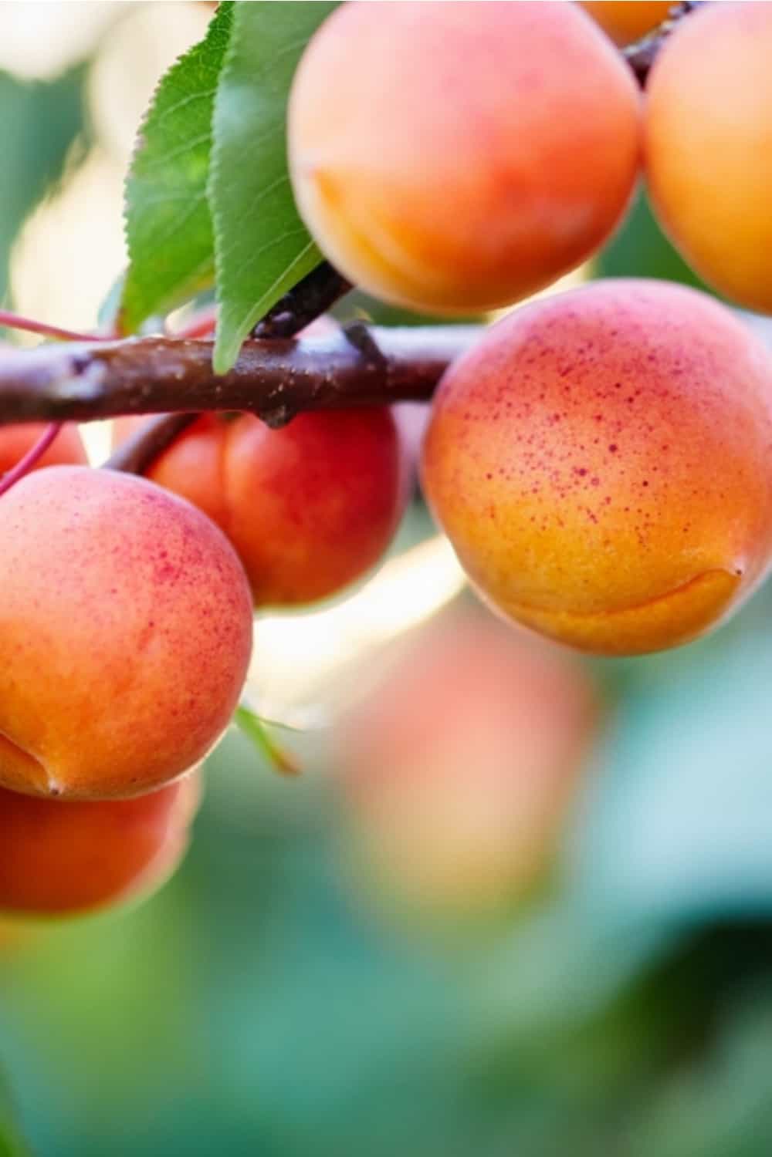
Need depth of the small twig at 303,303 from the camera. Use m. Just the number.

0.294

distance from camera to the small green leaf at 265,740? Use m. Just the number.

0.342

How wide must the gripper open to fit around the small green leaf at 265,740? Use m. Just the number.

0.005

